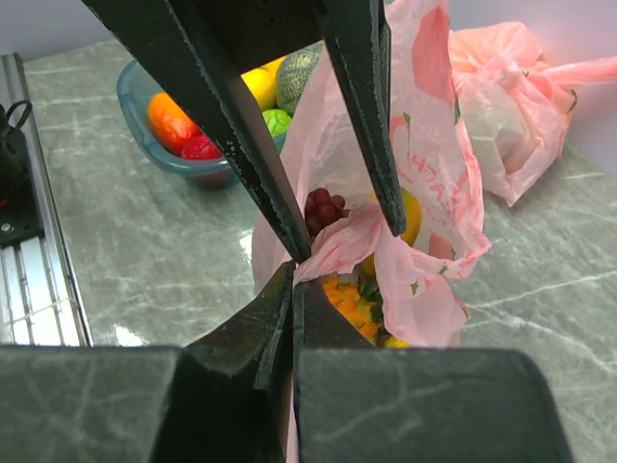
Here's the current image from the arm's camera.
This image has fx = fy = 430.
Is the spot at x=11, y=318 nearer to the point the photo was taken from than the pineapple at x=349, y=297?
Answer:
no
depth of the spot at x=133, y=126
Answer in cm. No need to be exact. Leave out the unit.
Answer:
53
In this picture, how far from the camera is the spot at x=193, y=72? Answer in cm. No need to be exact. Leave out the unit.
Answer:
10
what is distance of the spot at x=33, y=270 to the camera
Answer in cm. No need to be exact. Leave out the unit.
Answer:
51
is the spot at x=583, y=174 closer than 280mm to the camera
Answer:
no
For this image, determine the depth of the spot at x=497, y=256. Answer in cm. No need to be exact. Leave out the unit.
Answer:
53
